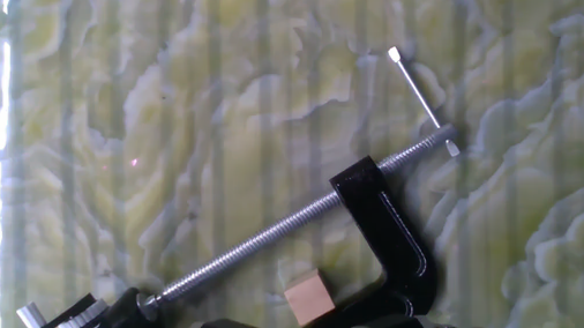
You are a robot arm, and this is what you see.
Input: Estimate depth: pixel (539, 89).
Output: ~40.1 cm
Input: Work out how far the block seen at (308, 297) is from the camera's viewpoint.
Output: ~38.2 cm
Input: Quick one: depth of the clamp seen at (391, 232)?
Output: ~38.7 cm
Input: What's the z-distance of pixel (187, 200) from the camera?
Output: ~40.9 cm
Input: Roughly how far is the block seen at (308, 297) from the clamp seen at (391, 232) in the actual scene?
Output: ~7.8 cm
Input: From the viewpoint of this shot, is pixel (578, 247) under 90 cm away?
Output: yes
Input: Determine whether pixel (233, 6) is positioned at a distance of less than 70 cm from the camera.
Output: yes
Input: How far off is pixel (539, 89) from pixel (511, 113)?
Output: ~2.9 cm
